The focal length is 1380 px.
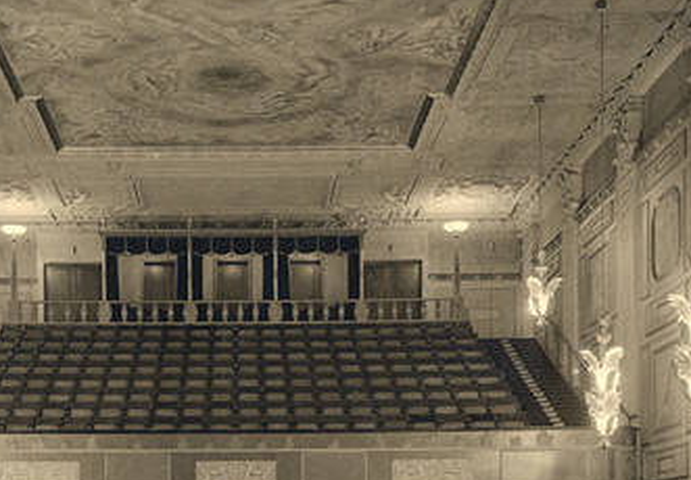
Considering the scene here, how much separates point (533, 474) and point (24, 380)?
7.18 meters

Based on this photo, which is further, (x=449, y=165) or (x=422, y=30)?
(x=449, y=165)

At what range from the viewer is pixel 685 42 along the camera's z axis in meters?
14.7

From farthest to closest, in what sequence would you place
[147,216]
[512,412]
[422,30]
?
[147,216]
[512,412]
[422,30]

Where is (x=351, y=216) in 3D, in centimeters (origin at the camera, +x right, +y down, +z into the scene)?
(10, -41, 2343)

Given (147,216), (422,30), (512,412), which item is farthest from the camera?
(147,216)

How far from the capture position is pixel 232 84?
16.2 m

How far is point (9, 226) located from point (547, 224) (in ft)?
28.4

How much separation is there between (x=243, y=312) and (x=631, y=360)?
8951 mm

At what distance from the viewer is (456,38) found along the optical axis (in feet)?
48.4

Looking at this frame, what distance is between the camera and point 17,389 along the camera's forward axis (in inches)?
735

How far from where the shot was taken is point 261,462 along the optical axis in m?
16.7

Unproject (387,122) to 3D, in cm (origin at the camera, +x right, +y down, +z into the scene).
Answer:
(53, -152, 1788)

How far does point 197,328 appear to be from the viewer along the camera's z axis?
21.9 metres

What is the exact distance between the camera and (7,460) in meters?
16.4

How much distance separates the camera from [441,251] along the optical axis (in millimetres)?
24675

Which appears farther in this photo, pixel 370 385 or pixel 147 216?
pixel 147 216

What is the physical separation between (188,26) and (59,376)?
274 inches

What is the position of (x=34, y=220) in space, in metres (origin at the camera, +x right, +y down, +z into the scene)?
(-5.25, -0.34, 22.96)

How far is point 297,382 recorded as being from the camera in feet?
62.8

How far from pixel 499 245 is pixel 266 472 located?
30.4 feet

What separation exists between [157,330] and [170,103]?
18.5 ft
